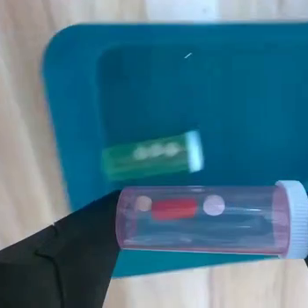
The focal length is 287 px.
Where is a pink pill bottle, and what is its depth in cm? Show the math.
Location: (197, 217)
Edge pixels: (203, 251), (206, 185)
Size in the image = sqrt((206 - 203)^2 + (251 - 185)^2) = 66 px
Physical size: about 2.1 cm
Depth = focal length * physical size / size in the image = 287 * 2.1 / 66 = 9.1 cm
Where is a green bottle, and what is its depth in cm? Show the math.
Location: (153, 156)
Edge pixels: (103, 164), (202, 150)
Size in the image = sqrt((202 - 103)^2 + (164 - 150)^2) = 100 px
Physical size: about 6.5 cm
Depth = focal length * physical size / size in the image = 287 * 6.5 / 100 = 18.7 cm
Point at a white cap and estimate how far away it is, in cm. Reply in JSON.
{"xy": [302, 221], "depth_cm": 9.0}
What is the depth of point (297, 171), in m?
0.221
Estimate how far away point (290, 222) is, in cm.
8.8
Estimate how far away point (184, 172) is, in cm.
20.6
